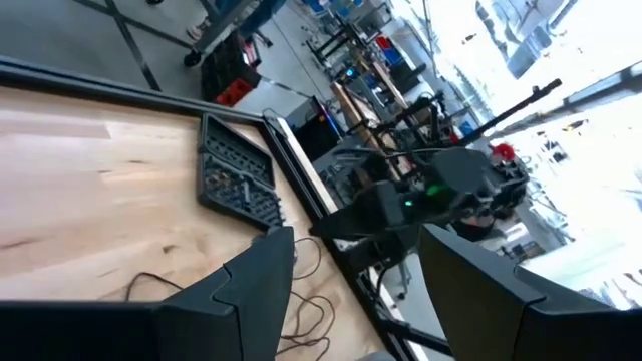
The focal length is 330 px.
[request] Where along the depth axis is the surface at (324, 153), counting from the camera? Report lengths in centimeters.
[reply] Roughly 246.4 cm.
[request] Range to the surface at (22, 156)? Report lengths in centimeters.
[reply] Maybe 29.5 cm.
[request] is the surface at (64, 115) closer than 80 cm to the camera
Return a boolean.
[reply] True
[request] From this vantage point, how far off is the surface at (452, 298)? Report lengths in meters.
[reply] It's about 0.082 m away.
